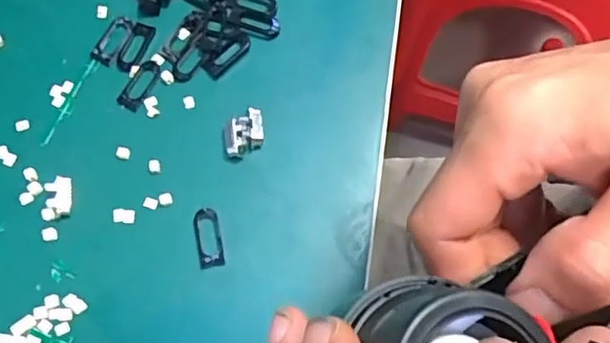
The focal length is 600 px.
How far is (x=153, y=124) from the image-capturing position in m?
0.30

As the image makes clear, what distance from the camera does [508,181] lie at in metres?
0.17

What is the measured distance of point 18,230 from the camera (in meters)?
0.28

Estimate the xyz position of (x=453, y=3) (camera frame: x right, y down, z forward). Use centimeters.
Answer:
(18.6, -21.0, 74.6)

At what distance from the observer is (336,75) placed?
1.019 ft

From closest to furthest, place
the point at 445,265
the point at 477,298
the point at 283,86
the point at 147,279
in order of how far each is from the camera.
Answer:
the point at 477,298 < the point at 445,265 < the point at 147,279 < the point at 283,86

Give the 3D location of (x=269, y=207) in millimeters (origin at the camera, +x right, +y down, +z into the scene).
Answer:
(-17, 18, 293)

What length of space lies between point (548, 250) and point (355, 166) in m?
0.14

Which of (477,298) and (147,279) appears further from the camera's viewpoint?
(147,279)

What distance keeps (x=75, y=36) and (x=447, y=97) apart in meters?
0.71

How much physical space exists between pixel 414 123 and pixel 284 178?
0.80m

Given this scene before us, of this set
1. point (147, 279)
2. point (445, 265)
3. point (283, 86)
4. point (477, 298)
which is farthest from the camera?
point (283, 86)

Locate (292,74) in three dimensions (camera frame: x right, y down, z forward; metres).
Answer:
(-0.006, -0.051, 0.312)

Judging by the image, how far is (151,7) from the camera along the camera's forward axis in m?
0.32

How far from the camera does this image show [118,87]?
0.31 m

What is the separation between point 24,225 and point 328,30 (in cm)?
18.2

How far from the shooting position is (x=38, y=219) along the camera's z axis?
285 mm

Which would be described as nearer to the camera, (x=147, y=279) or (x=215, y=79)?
(x=147, y=279)

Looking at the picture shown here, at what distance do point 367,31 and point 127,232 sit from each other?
0.528 ft

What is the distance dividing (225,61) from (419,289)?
7.35 inches

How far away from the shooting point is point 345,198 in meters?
0.29

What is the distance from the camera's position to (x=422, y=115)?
1015 mm

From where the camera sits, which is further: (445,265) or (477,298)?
(445,265)
